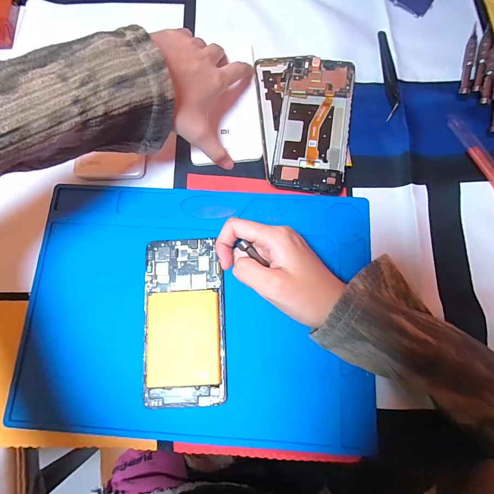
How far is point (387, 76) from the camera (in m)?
0.328
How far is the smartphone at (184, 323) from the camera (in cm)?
28.0
